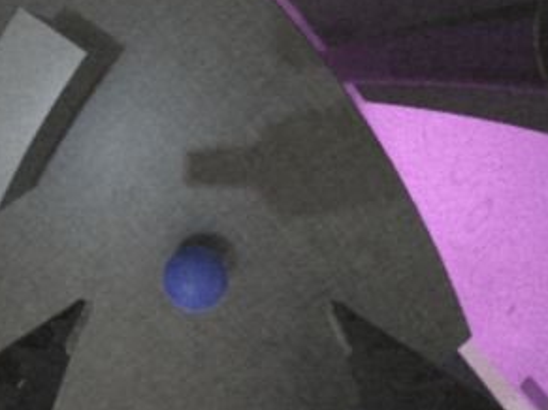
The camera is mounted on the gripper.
Checking the ball at (194, 279) against the block at (19, 108), the one with less depth is the block.
Of the surface at (206, 305) and the surface at (543, 192), the more distant from the viewpoint is the surface at (543, 192).
Looking through the camera, the surface at (403, 290) is about 279 millimetres away.
The vector from the block at (19, 108) to the ball at (194, 279) has a length of 139 millimetres.
